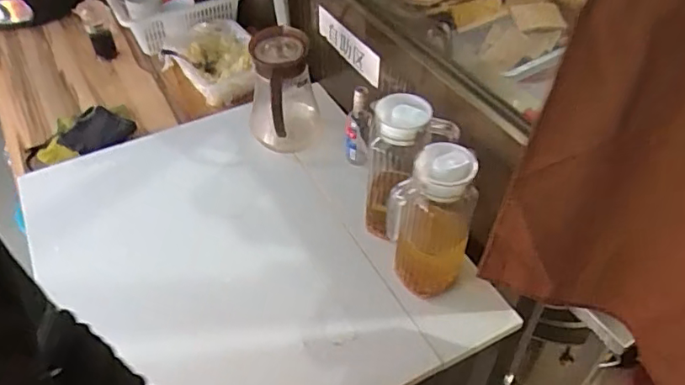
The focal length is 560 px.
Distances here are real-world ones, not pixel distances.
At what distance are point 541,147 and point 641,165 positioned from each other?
0.089 meters

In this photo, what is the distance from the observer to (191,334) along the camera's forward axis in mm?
782

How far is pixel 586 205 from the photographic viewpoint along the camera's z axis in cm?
56.3

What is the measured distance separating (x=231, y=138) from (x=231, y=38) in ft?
1.180

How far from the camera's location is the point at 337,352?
29.65 inches

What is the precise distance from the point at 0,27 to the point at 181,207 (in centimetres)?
91.8

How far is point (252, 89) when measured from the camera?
1104mm

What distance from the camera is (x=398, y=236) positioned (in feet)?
2.432

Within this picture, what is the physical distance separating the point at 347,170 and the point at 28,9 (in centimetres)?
104.4

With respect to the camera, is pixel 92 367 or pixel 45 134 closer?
pixel 92 367

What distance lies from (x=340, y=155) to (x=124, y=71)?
666 millimetres

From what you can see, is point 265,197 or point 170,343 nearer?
point 170,343

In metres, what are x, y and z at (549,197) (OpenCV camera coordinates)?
(0.213, 0.005, 0.571)

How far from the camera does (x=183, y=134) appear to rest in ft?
3.482

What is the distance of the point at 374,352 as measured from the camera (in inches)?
29.59

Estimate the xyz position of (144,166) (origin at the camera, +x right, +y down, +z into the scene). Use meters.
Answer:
(-0.364, -0.049, 1.019)

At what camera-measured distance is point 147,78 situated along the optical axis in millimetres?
1334

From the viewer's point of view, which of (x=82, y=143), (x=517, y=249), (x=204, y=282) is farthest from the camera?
(x=82, y=143)

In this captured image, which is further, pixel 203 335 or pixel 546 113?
pixel 203 335

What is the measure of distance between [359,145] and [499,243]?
407 millimetres

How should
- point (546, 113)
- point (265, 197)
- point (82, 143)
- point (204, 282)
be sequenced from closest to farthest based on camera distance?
1. point (546, 113)
2. point (204, 282)
3. point (265, 197)
4. point (82, 143)

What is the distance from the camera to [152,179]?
3.263 feet

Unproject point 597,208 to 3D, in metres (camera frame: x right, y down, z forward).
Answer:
(0.258, 0.017, 0.561)
